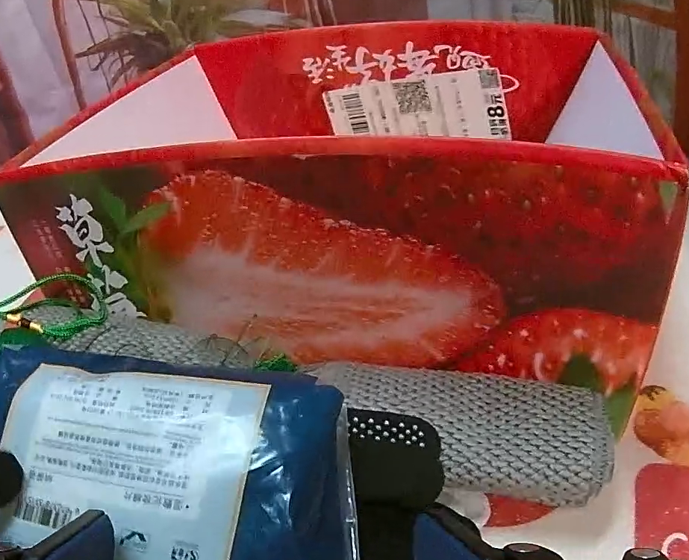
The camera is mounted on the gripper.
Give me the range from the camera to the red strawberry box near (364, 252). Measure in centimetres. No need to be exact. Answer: about 21 centimetres
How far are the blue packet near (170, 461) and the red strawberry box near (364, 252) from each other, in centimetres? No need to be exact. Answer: about 11 centimetres
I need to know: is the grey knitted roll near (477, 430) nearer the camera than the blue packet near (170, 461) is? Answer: no
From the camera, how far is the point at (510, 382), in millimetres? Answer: about 214 millimetres
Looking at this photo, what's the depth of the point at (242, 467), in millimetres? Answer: about 118 millimetres
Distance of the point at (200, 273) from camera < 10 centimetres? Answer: no
